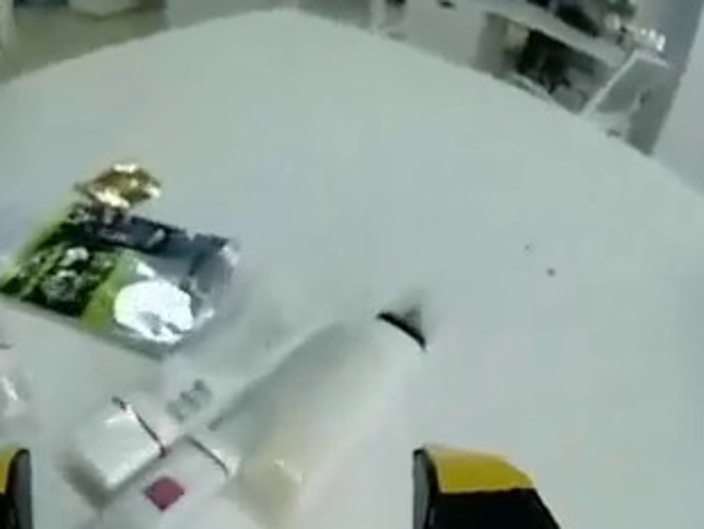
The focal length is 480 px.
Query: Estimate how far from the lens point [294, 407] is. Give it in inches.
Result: The camera is 9.6 in from point [294, 407].
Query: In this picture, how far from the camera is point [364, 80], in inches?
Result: About 28.5 in from the camera.
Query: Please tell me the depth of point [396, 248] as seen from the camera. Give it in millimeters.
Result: Roughly 415 mm.
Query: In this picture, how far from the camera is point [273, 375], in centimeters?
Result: Maybe 27.2 cm.
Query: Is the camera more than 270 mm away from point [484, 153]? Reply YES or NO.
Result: YES
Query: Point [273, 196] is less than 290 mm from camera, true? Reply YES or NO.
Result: NO
